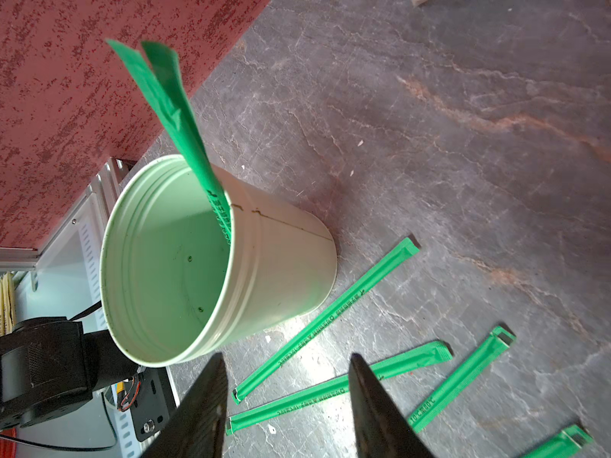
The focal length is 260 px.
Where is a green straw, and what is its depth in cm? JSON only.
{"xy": [406, 249], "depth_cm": 22.0}
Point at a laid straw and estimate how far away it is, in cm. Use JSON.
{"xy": [159, 83], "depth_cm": 7.8}
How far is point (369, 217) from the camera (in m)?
0.24
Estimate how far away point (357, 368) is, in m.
0.09
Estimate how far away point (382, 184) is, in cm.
23.9
